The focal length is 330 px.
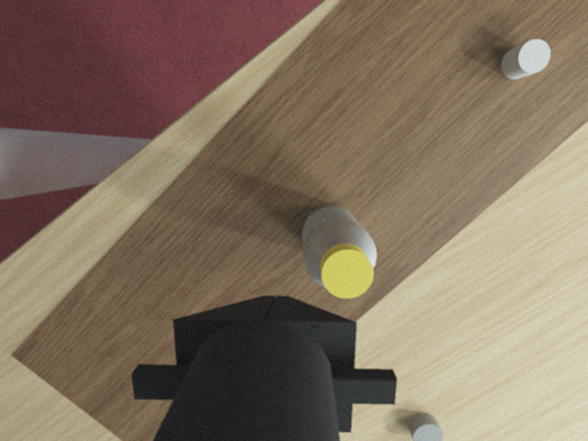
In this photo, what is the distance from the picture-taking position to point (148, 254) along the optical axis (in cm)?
29.9

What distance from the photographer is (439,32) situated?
25.9 centimetres

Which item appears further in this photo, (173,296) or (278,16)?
(278,16)

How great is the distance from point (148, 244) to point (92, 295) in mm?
75

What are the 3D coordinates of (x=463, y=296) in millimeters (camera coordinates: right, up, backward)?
(159, -71, -307)

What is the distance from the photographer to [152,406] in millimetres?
332

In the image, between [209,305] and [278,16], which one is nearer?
[209,305]

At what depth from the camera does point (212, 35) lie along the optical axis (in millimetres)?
971

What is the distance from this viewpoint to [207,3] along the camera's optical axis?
953mm

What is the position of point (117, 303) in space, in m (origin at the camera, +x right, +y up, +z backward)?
(-0.166, -0.078, -0.309)

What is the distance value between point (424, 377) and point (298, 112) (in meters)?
0.280

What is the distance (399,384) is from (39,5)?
4.317 ft

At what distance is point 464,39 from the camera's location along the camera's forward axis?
260 mm

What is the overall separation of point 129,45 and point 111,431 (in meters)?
1.023

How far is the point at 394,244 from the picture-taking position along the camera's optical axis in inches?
11.64

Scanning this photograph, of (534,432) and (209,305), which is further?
(534,432)

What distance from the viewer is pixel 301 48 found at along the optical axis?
262 mm
